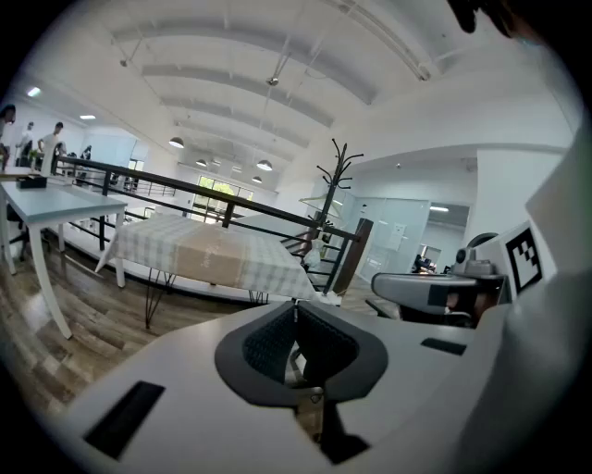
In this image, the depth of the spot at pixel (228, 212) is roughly 1.16 metres.
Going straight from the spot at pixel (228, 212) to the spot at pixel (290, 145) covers 4.59 metres.
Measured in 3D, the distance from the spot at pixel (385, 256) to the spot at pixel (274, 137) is 5.11 metres.
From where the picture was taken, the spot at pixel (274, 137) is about 4.24 metres away.
